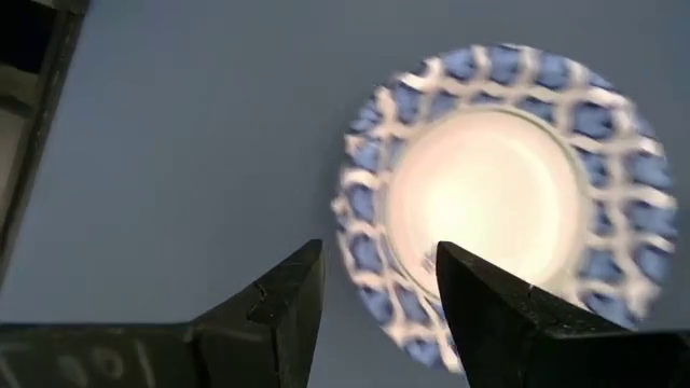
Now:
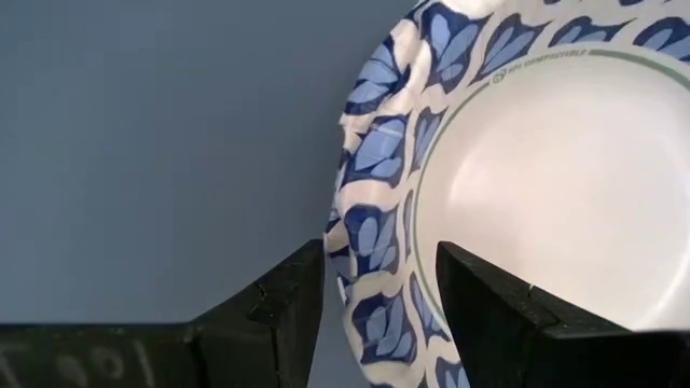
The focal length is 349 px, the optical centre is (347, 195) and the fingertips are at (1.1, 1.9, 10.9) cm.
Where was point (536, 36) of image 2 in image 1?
[460, 100]
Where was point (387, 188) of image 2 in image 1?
[373, 177]
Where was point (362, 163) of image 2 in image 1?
[358, 162]
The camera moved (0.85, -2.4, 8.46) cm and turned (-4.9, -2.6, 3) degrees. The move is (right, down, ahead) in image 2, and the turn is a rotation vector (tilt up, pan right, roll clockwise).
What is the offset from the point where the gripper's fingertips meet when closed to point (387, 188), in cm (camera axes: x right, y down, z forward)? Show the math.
Same point in image 1: (373, 177)
Lens distortion: small
With the camera's turn undone = (373, 177) rotated by (4.9, 2.6, -3) degrees = (387, 145)
Disparity in y = 145 − 188 = -43 px
Pixels from centre = 145 − 195 = -50 px
Depth = (focal length × move down − pixels from centre × move ahead) / disparity = (349 × (-2.4) − (-50) × 8.46) / (-43) = (-837.6 − (-423)) / (-43) = -414.6 / (-43) = 9.6 cm
Right of the camera = (x − centre x) × depth / focal length = (387 − 347) × 9.6 / 349 = 1.1 cm
Down from the camera = (y − centre y) × depth / focal length = (188 − 195) × 9.6 / 349 = -0.2 cm
Offset = (right, down, depth) − fingertips = (1.1, -0.2, 9.6) − (1.1, 1.9, 10.9) = (0.0, -2.1, -1.3) cm
If I closed now, would that point be between the fingertips? no
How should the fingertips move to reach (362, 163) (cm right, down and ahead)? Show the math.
Same point in image 1: (358, 162)
Lens distortion: small
With the camera's turn undone = (358, 162) rotated by (4.9, 2.6, -3) degrees = (372, 130)
Disparity in y = 130 − 163 = -33 px
Pixels from centre = 130 − 195 = -65 px
Depth = (focal length × move down − pixels from centre × move ahead) / disparity = (349 × (-2.4) − (-65) × 8.46) / (-33) = (-837.6 − (-549.9)) / (-33) = -287.7 / (-33) = 8.7 cm
Right of the camera = (x − centre x) × depth / focal length = (362 − 347) × 8.7 / 349 = 0.4 cm
Down from the camera = (y − centre y) × depth / focal length = (163 − 195) × 8.7 / 349 = -0.8 cm
Offset = (right, down, depth) − fingertips = (0.4, -0.8, 8.7) − (1.1, 1.9, 10.9) = (-0.7, -2.7, -2.2) cm
If I closed now, would that point be between the fingertips? no
